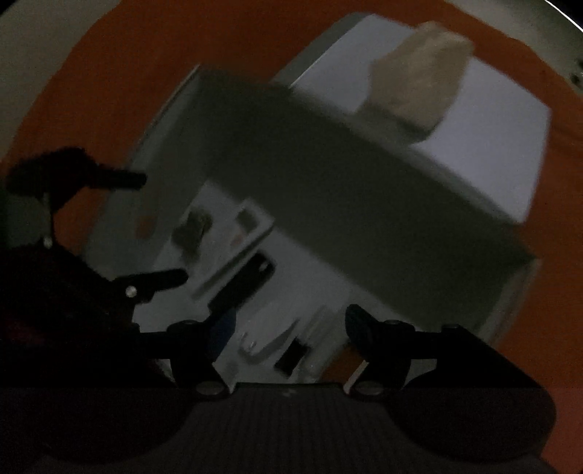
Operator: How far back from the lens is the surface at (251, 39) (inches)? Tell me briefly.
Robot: Estimated at 14.7 inches.
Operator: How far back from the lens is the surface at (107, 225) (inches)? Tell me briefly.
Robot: Estimated at 9.3 inches.
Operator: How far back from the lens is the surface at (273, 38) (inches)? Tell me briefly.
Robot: Estimated at 14.4 inches.
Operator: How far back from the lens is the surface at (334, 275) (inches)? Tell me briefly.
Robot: Estimated at 11.5 inches.
